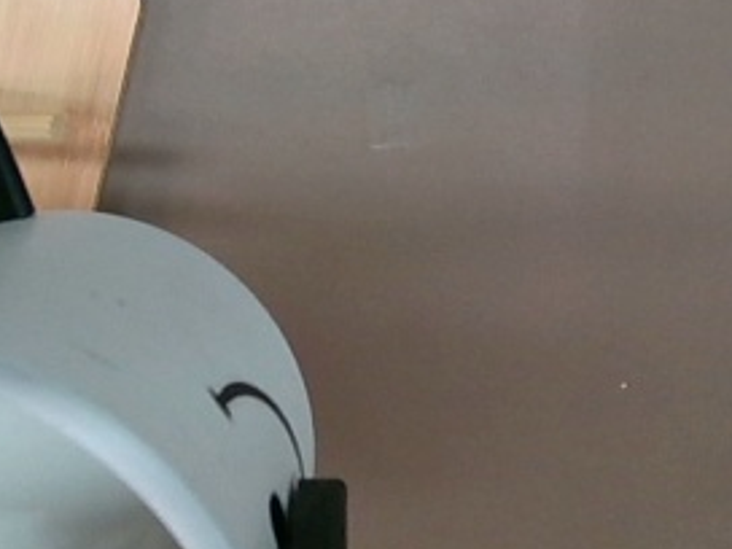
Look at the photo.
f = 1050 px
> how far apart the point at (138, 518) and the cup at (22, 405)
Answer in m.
Straight line: 0.095 m.
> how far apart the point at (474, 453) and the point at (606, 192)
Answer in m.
Straight line: 0.143 m.
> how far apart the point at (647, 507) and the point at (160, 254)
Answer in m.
Straight line: 0.411 m.
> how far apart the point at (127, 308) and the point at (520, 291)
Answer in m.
Straight line: 0.373 m.
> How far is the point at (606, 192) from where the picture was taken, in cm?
Depth: 50.5 cm.
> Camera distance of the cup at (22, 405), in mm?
Roughly 123 mm from the viewpoint.
